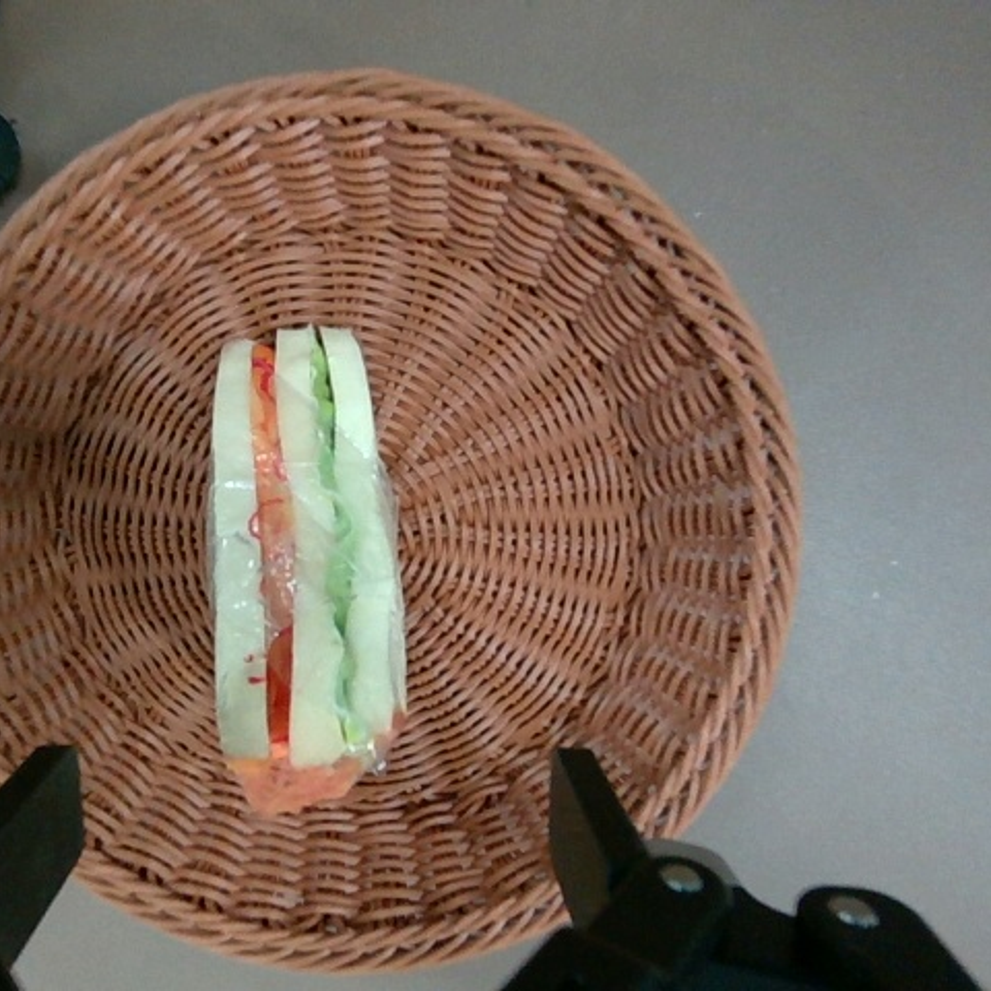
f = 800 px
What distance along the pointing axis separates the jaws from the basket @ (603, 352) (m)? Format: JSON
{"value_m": 0.137}
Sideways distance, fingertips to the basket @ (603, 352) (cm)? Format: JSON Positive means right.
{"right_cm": 9.2}
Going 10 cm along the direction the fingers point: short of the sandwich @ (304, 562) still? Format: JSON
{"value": false}
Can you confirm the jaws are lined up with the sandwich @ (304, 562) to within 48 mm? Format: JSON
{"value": true}
